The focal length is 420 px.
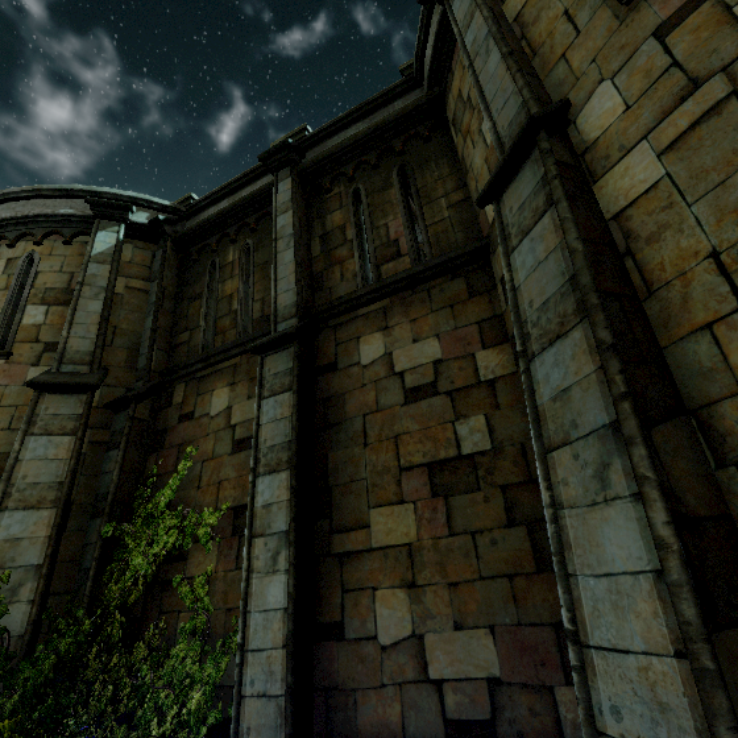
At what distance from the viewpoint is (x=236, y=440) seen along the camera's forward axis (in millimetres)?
6936

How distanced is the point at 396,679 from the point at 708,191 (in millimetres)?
5092

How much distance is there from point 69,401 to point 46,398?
13.1 inches

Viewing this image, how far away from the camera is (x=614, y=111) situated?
3.74m

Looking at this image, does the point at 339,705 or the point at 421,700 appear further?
the point at 339,705

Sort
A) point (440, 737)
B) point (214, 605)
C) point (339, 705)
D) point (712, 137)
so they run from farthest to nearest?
point (214, 605) → point (339, 705) → point (440, 737) → point (712, 137)

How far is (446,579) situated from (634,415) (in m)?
2.93

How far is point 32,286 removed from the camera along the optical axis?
28.7ft

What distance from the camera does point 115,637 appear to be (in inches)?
238

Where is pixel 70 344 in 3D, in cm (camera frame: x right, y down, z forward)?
(-561, -47, 801)

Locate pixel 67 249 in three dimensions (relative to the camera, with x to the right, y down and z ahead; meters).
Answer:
(-6.58, -2.63, 9.25)

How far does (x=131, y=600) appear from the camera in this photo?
5992mm

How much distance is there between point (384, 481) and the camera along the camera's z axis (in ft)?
17.6

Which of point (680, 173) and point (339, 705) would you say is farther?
point (339, 705)

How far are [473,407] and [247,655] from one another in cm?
377

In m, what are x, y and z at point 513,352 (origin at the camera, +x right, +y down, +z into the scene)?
(1.82, -0.21, 5.25)

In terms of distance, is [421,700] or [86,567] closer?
[421,700]

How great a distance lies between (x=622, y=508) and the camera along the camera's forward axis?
248 cm

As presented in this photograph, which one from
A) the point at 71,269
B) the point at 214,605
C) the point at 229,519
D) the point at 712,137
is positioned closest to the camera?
the point at 712,137

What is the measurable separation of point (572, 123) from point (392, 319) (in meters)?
3.33

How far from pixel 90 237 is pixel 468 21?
8.38 metres

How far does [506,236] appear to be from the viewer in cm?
420

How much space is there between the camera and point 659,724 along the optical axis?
212 centimetres
